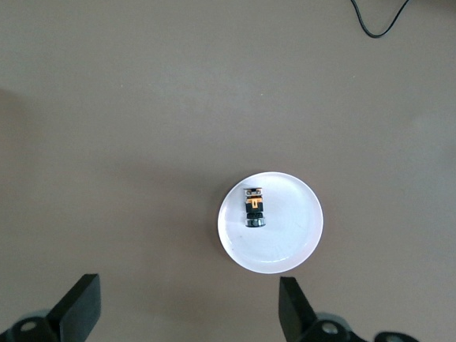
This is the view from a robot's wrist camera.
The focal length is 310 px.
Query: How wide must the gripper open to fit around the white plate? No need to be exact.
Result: 18 cm.
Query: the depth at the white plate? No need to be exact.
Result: 56 cm.
